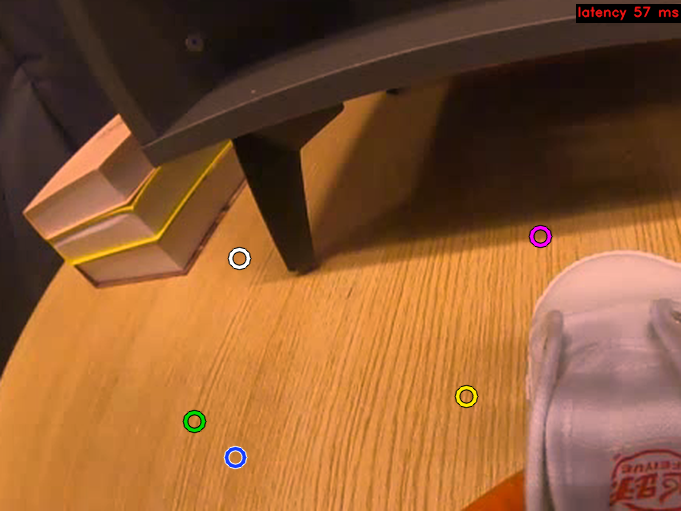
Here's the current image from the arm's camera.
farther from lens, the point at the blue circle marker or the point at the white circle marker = the point at the white circle marker
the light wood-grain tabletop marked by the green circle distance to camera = 26.3 centimeters
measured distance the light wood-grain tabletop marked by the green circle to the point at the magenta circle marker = 21.8 centimeters
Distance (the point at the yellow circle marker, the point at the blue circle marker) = 12.2 centimeters
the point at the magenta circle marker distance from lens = 23.7 centimeters
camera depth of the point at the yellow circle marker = 19.4 centimeters
